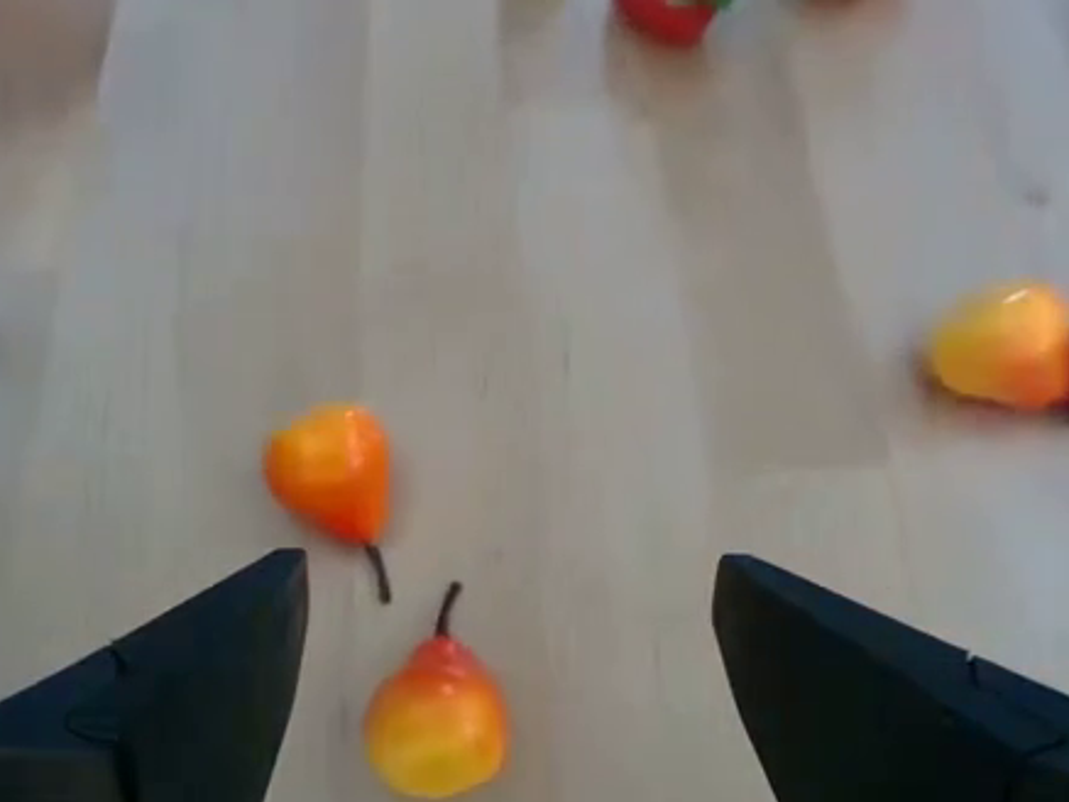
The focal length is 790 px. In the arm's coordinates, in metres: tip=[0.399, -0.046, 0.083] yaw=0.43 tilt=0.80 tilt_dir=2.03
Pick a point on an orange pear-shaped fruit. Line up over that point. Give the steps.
Orange pear-shaped fruit: at (436, 722)
Spot straight below the gripper: (493, 675)
Offset right in the image ≈ -0.013 m
Offset up in the image ≈ -0.011 m
Image right, in the arm's axes = (cos(yaw), sin(yaw)) = (cos(0.43), sin(0.43)) = (0.909, 0.417)
Image up, in the arm's axes = (-sin(yaw), cos(yaw)) = (-0.417, 0.909)
Move = offset right · image right + offset up · image up = -0.013 · (0.909, 0.417) + (-0.011) · (-0.417, 0.909) = (-0.007, -0.015) m
Target = tip + move = (0.399, -0.046) + (-0.007, -0.015) = (0.392, -0.061) m
Length of the move = √((-0.007)² + (-0.015)²) = 0.017 m
Lined up before moving (within 0.02 m)? 0.017 < 0.02, so yes
